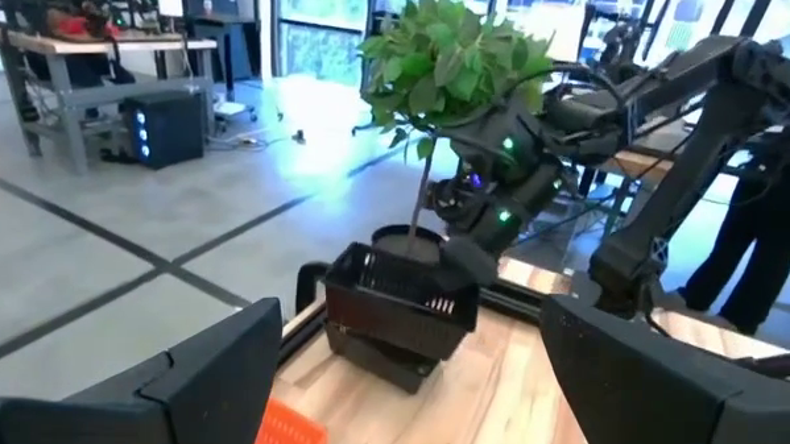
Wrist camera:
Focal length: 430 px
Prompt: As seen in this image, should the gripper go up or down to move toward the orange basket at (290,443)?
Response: Down.

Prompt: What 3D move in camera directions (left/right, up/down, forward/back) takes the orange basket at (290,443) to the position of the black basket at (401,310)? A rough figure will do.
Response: Right 4 inches; up 5 inches; forward 2 inches.

